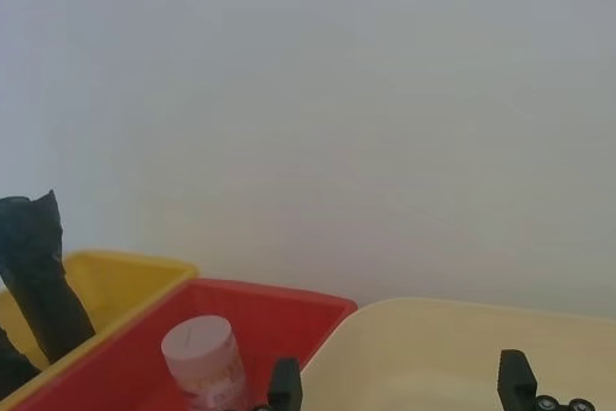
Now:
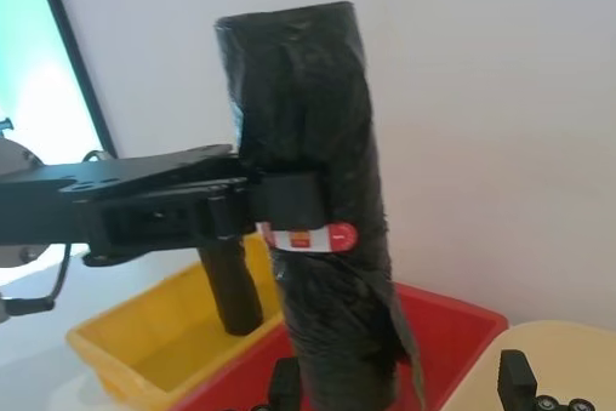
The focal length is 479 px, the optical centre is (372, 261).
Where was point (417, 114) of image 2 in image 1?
[249, 95]
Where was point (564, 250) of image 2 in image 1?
[409, 227]
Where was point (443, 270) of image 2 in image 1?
[297, 264]
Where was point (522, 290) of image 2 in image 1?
[376, 274]
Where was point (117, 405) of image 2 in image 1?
out of view
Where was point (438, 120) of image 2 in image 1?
[270, 100]
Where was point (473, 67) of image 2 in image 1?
[297, 40]
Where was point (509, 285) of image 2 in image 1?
[364, 271]
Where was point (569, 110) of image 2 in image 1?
[393, 80]
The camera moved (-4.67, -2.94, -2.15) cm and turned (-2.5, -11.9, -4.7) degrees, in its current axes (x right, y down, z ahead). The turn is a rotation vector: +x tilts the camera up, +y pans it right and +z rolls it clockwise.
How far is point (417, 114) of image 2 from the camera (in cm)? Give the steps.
Match in image 1: (249, 95)
Lens distortion: small
Corrected for the turn = (249, 95) rotated by (2.5, 11.9, 4.7) degrees = (364, 71)
Shift in x = 364 - 417 = -53 px
Pixels from centre = 364 - 372 = -8 px
Depth = (focal length · move right - pixels from centre · move ahead) / shift = (479 · (-4.67) - (-8) · (-2.15)) / (-53) = (-2236.93 - 17.2) / (-53) = -2254.13 / (-53) = 42.5 cm
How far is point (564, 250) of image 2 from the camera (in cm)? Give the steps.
Match in image 1: (409, 227)
Lens distortion: small
Corrected for the turn = (409, 227) rotated by (2.5, 11.9, 4.7) degrees = (516, 212)
Shift in x = 516 - 564 = -48 px
Pixels from centre = 516 - 372 = 144 px
Depth = (focal length · move right - pixels from centre · move ahead) / shift = (479 · (-4.67) - 144 · (-2.15)) / (-48) = (-2236.93 - (-309.6)) / (-48) = -1927.33 / (-48) = 40.2 cm
